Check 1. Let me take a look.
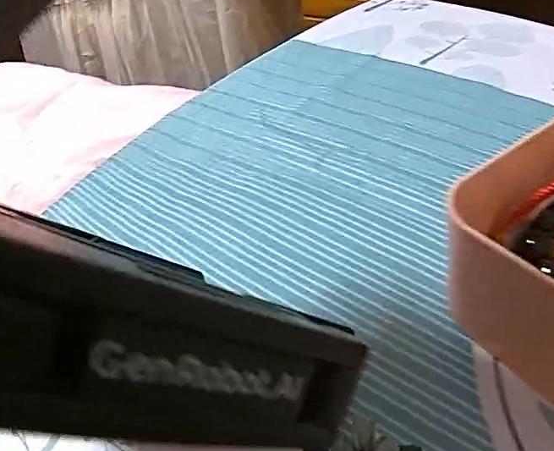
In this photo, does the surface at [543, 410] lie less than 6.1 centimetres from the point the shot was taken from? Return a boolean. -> false
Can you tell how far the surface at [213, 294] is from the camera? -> 6.3 centimetres
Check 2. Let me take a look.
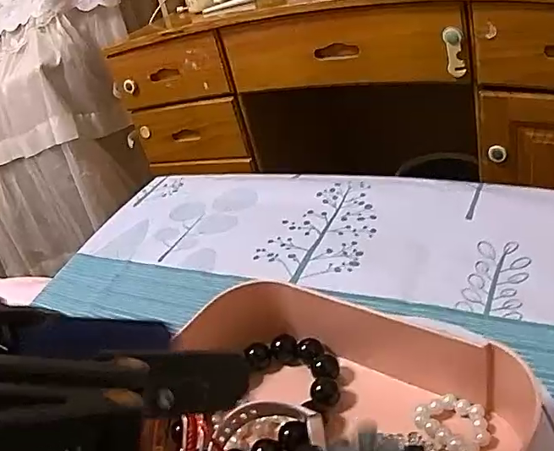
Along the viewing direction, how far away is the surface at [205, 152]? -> 122.4 centimetres
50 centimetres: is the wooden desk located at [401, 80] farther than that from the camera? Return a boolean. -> true
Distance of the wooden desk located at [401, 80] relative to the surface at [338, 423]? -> 78.5 centimetres
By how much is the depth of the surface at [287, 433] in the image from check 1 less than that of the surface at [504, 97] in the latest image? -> 75.2 centimetres
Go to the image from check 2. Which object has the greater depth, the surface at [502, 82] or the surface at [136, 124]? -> the surface at [136, 124]
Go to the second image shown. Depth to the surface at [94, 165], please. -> 131.3 centimetres
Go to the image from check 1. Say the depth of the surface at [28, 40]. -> 202.9 centimetres
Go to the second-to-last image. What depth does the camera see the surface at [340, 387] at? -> 7.9 centimetres
